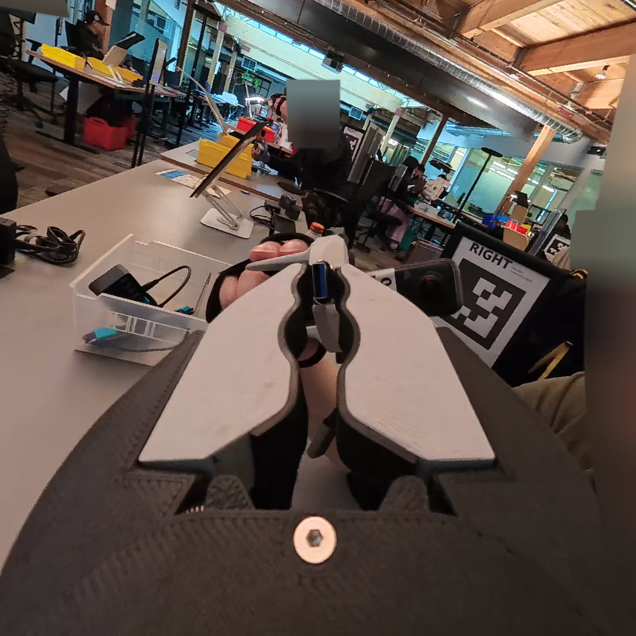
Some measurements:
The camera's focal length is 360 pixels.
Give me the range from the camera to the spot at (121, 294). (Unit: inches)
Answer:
19.4
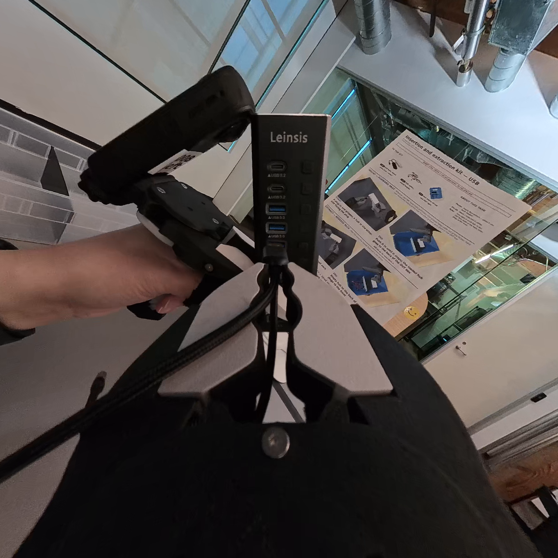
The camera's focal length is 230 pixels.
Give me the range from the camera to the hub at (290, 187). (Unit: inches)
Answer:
6.4
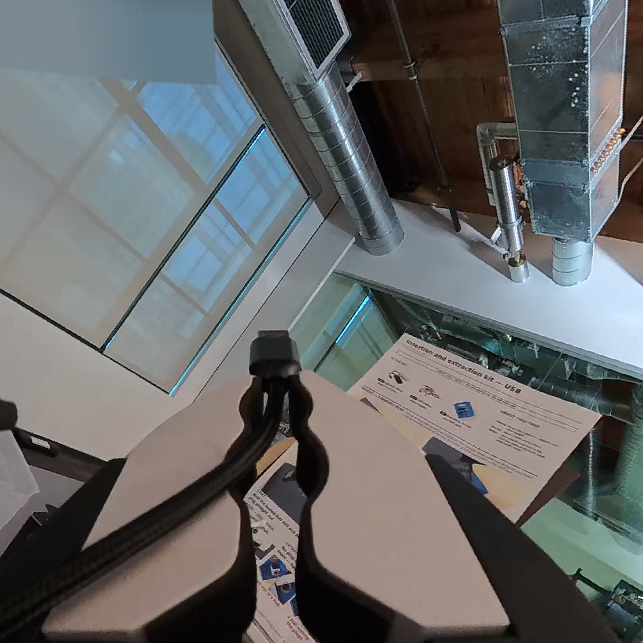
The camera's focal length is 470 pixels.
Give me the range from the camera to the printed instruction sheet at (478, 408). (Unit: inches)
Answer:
23.7
